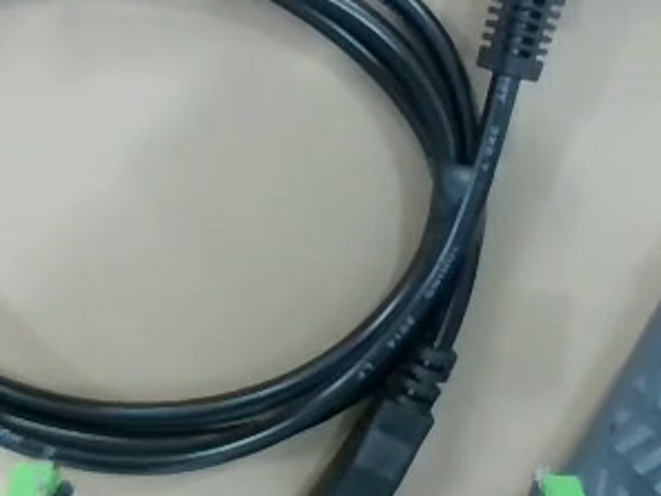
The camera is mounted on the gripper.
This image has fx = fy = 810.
- distance camera to the spot at pixel (417, 23): 183 mm
- distance camera to the spot at pixel (577, 139): 201 mm
- distance camera to the spot at pixel (43, 250): 189 mm
